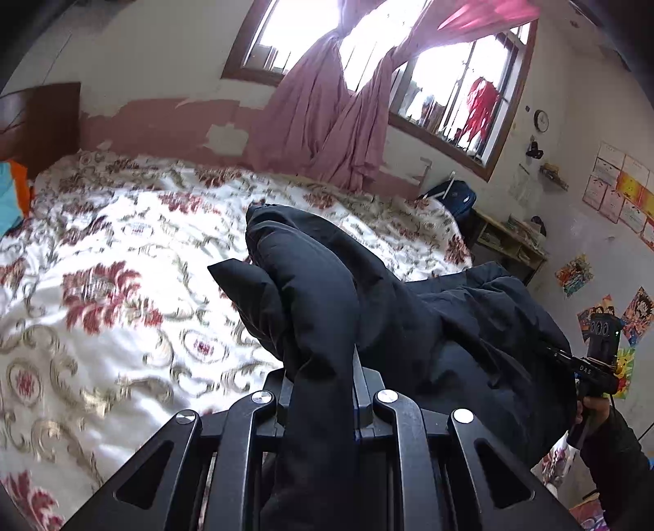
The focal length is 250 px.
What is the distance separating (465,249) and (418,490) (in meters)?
1.151

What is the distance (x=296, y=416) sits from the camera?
0.239 ft

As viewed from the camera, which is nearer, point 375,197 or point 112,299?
point 112,299

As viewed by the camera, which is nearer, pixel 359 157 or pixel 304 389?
pixel 304 389

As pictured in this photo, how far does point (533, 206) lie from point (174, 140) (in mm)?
2754

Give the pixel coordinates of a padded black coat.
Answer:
[450,335]

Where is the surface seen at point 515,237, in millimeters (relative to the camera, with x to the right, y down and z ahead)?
(1289, -316, 1308)

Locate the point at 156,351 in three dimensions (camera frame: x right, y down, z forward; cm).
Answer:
(-22.4, 8.9, 27.6)

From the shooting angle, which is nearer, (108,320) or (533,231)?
(108,320)

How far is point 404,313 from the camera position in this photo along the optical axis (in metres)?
0.154

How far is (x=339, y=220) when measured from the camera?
86.7cm

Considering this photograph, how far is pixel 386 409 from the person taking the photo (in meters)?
0.074

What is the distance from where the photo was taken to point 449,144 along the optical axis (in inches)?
49.16

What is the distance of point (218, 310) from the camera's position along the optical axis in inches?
17.03

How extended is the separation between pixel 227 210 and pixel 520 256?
1.914 m

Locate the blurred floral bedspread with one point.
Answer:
[101, 266]

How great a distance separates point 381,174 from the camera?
130.7cm

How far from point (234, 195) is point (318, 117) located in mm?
592

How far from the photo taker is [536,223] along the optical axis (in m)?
1.579
